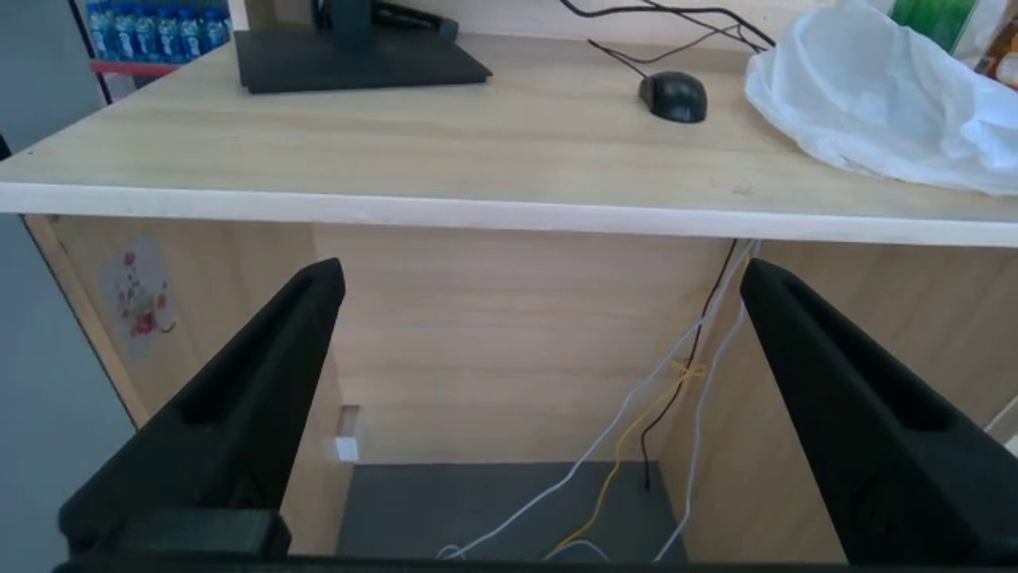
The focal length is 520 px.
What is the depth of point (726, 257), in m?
0.91
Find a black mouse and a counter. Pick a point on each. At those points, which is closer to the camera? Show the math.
Black mouse: at (673, 96), depth ~ 45.7 cm
Counter: at (477, 144), depth ~ 38.0 cm
Depths: 38.0 < 45.7
Closer: counter
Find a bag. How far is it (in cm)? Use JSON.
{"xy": [891, 88], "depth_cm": 36.3}
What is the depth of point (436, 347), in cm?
102.1
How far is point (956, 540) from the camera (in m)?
0.07
